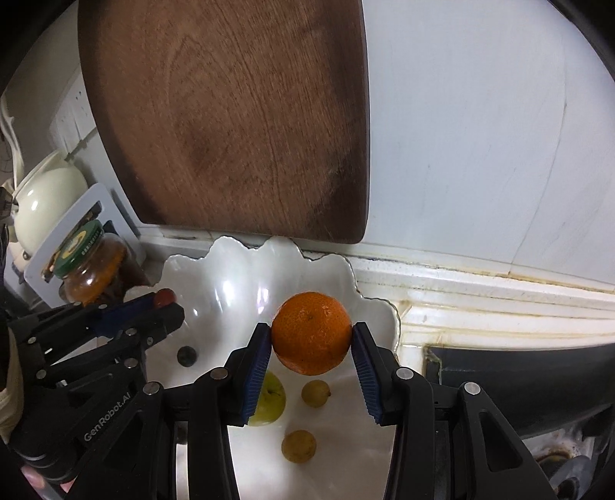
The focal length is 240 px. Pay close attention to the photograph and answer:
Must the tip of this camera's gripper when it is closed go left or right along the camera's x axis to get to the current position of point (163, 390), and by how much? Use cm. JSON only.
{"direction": "left", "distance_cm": 5.4}

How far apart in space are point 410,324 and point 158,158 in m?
0.281

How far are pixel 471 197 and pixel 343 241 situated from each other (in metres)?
0.107

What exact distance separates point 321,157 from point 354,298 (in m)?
0.110

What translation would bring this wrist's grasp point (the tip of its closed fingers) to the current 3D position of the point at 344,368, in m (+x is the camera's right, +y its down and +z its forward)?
(0.026, 0.049, 0.052)

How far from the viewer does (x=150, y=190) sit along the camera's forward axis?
0.192m

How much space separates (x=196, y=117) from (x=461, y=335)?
11.53 inches

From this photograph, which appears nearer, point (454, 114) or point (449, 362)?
point (454, 114)

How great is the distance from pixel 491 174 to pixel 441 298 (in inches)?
5.29

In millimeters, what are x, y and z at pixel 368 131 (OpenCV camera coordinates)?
(31, -72, 112)

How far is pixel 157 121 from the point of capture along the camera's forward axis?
0.427 ft

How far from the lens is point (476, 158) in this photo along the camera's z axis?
0.399 ft

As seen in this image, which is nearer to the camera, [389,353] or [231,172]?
[389,353]

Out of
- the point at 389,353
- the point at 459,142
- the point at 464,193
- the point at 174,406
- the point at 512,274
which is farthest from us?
the point at 512,274

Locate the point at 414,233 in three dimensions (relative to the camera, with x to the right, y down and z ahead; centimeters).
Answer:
(8.9, -2.7, 18.8)

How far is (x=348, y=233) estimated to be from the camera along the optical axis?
0.162 metres

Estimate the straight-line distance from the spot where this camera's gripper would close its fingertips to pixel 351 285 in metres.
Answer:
0.070

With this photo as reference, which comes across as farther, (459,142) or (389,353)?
(459,142)

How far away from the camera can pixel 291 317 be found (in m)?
0.113

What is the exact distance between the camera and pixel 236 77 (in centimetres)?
9.9

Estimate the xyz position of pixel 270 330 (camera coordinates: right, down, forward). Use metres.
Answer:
(-0.020, 0.033, 0.116)

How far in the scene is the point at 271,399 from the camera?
0.494 ft

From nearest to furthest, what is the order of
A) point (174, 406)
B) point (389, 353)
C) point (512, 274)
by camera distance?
point (174, 406), point (389, 353), point (512, 274)

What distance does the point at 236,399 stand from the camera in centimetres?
6.8

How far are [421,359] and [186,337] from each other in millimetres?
237

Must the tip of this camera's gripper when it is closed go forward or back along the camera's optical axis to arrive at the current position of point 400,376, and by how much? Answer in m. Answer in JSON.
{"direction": "back", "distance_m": 0.057}

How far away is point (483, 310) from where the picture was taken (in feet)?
0.671
